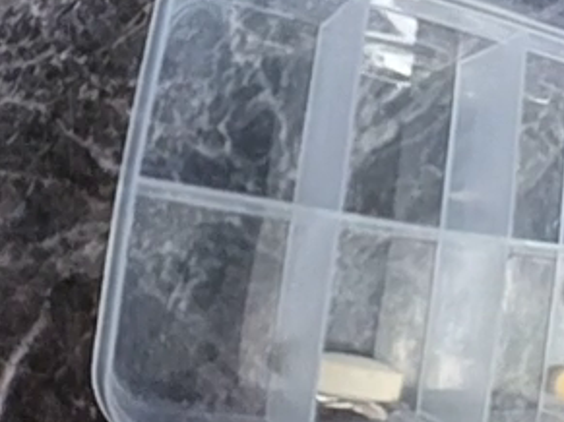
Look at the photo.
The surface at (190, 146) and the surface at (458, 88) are 1.8 inches apart.
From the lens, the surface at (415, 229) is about 4.1 inches away.
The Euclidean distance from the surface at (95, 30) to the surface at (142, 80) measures 0.4 inches.
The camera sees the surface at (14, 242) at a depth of 3.5 inches.
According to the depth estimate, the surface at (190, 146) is 3.8 inches from the camera.
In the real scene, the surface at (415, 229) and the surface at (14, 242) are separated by 2.4 inches, point to point.
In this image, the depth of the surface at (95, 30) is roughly 3.6 inches.
